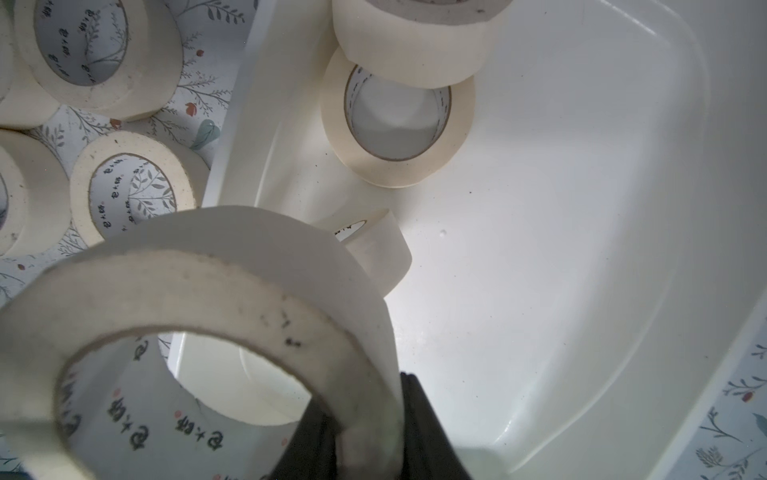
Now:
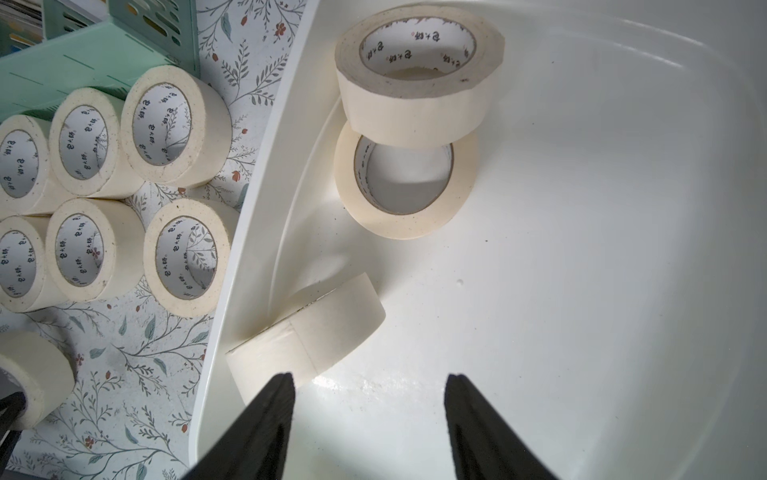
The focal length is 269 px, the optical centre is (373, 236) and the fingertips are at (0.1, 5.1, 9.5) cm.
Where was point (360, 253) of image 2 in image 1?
[345, 203]
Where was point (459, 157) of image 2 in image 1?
[455, 102]
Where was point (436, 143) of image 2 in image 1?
[440, 83]
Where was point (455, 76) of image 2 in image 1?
[470, 5]
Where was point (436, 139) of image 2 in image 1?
[443, 76]
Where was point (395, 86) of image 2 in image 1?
[408, 7]
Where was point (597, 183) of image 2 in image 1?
[572, 138]
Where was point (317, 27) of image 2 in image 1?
out of view
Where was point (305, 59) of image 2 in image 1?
out of view
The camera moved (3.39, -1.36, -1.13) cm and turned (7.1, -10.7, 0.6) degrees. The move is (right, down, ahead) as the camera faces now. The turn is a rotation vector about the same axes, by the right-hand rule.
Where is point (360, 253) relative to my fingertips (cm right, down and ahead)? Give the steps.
In image 1: (345, 203)
Lens distortion: small
Without the rotation = (345, 203) rotated by (-7.1, 10.7, -0.6) degrees = (395, 237)
Parallax in x = 395 - 360 = 35 px
Pixels from centre = 395 - 373 = 22 px
Depth = (focal length * move right - pixels from centre * move ahead) / parallax = (269 * 3.39 - 22 * (-1.13)) / 35 = (911.91 - (-24.86)) / 35 = 936.77 / 35 = 26.8 cm
Right of the camera = (x - centre x) * depth / focal length = (360 - 373) * 26.8 / 269 = -1.3 cm
Down from the camera = (y - centre y) * depth / focal length = (253 - 236) * 26.8 / 269 = 1.7 cm
Offset = (right, down, depth) - fingertips = (-1.3, 1.7, 26.8) - (0.1, 5.1, 9.5) = (-1.4, -3.4, 17.3) cm
Would closing now pinch that exact spot? no
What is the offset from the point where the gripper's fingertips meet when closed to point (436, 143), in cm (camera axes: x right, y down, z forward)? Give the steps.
In image 1: (440, 83)
Lens distortion: small
Without the rotation = (440, 83) rotated by (-7.1, 10.7, -0.6) degrees = (489, 115)
Parallax in x = 489 - 436 = 53 px
Pixels from centre = 489 - 373 = 116 px
Depth = (focal length * move right - pixels from centre * move ahead) / parallax = (269 * 3.39 - 116 * (-1.13)) / 53 = (911.91 - (-131.08)) / 53 = 1042.99 / 53 = 19.7 cm
Right of the camera ≈ 4.5 cm
Down from the camera ≈ -6.3 cm
Offset = (right, down, depth) - fingertips = (4.5, -6.3, 19.7) - (0.1, 5.1, 9.5) = (4.4, -11.4, 10.2) cm
Would closing now pinch that exact spot? no
